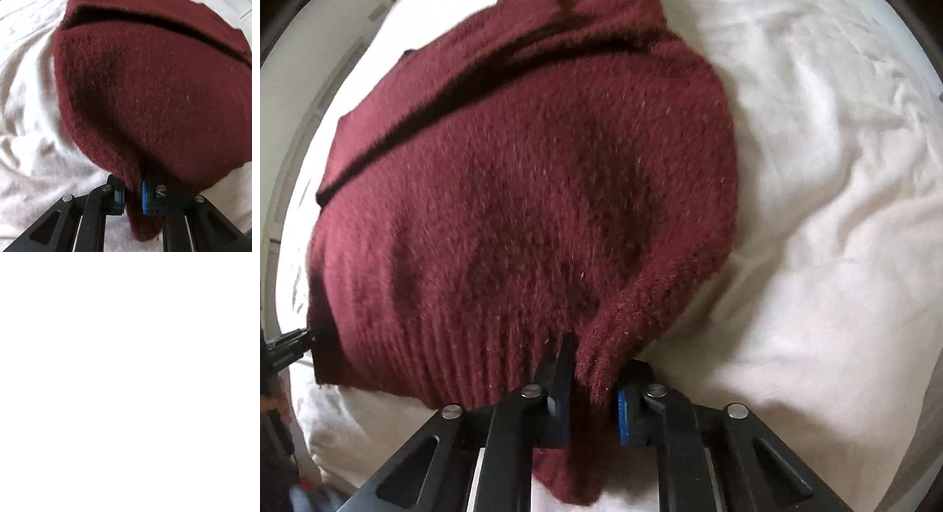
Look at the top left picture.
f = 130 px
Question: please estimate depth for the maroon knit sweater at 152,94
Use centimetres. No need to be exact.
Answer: Approximately 10 centimetres.

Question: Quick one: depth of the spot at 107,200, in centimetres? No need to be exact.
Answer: Approximately 7 centimetres.

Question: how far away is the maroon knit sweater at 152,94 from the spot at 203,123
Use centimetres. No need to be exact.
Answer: Approximately 6 centimetres.

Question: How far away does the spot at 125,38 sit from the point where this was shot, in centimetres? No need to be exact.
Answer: Approximately 10 centimetres.

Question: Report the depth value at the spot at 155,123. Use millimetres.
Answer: Approximately 106 millimetres.

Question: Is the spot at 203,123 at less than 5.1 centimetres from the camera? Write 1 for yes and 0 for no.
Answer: 0

